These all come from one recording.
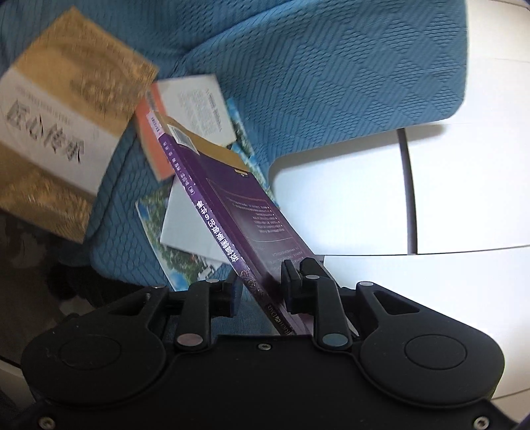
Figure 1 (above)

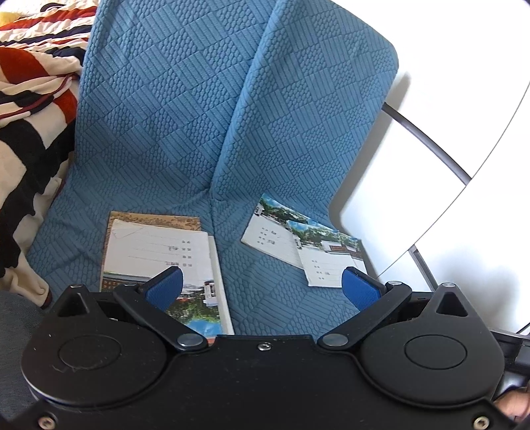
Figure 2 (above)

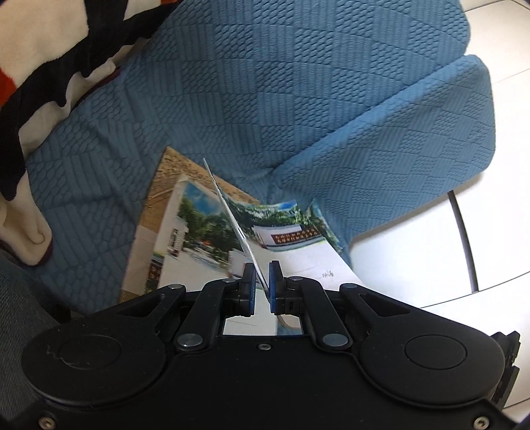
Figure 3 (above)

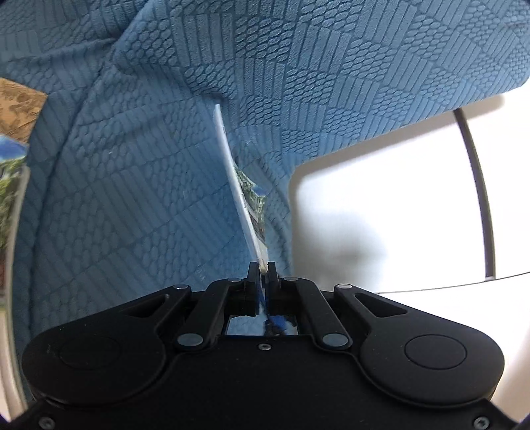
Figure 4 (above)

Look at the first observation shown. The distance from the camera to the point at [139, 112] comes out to 30 cm.
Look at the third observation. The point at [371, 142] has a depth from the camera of 43 cm.
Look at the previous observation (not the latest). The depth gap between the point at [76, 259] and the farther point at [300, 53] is 15 cm.
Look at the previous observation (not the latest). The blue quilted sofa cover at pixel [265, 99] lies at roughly 41 cm from the camera.
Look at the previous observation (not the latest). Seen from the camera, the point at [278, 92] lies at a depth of 40 cm.
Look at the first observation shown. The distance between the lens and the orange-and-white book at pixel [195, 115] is 40 cm.
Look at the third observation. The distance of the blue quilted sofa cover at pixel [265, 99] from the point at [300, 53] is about 10 cm.
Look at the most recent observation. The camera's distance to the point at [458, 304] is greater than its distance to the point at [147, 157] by 9 cm.
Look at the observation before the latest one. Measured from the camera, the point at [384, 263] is 70 cm away.
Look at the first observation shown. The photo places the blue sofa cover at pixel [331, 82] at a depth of 43 cm.
